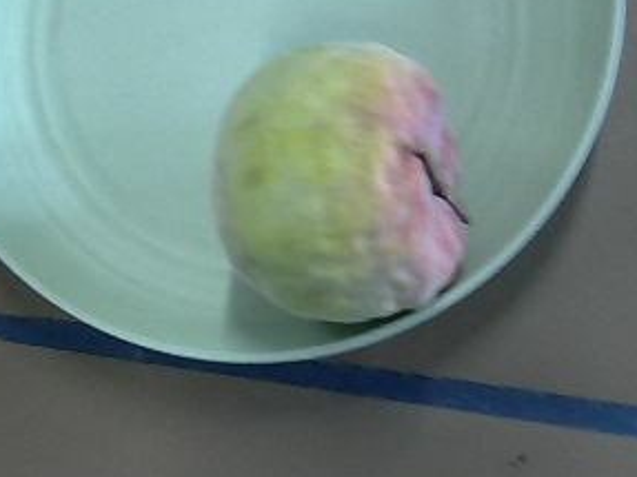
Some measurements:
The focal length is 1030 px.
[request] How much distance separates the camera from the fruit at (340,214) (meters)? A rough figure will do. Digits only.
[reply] 0.27
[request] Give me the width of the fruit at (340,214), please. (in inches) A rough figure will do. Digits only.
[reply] 3
